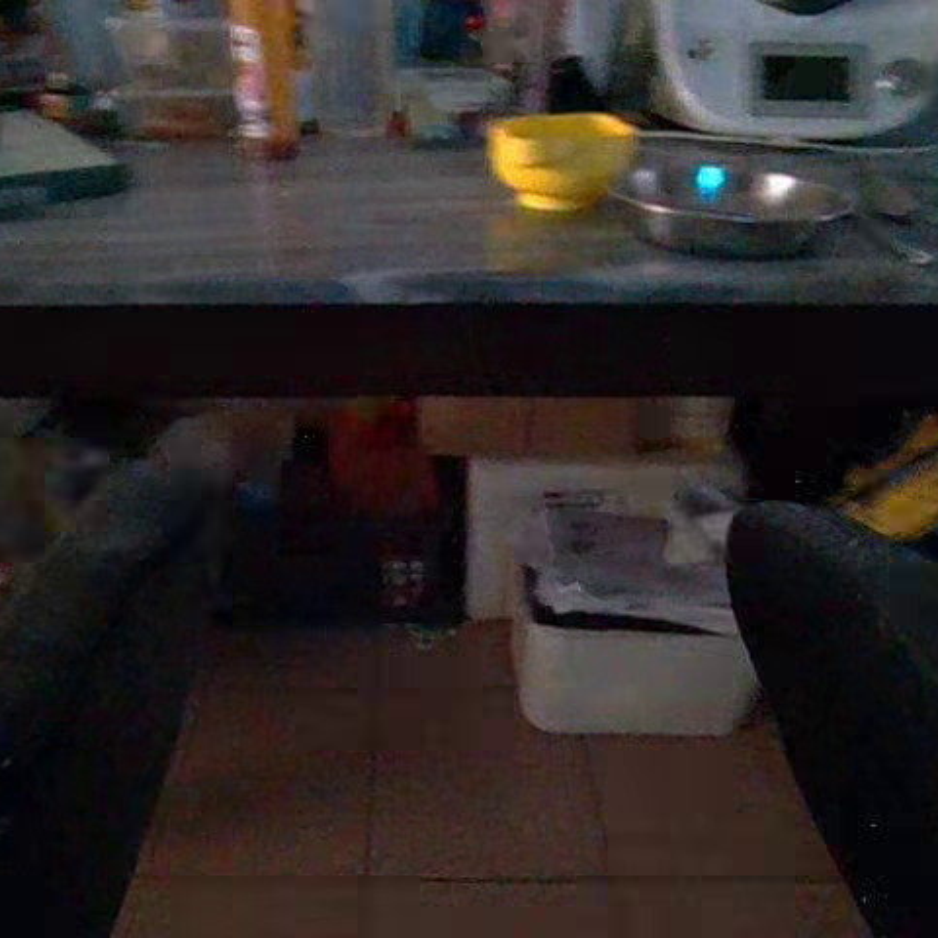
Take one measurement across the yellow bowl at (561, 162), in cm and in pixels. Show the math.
Physical span ≈ 9.8 cm
Endpoints: (491, 162), (628, 162)
Apparent span = 628 - 491 = 137 px
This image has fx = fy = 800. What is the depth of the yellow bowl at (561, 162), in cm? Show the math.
Depth = focal length · physical span / apparent span = 800 · 9.8 / 137 = 57.2 cm
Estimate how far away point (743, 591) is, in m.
0.100
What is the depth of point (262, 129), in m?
0.741
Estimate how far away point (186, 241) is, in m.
0.523
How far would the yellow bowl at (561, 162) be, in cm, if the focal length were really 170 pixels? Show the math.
Depth = focal length · physical span / apparent span = 170 · 9.8 / 137 = 12.2 cm
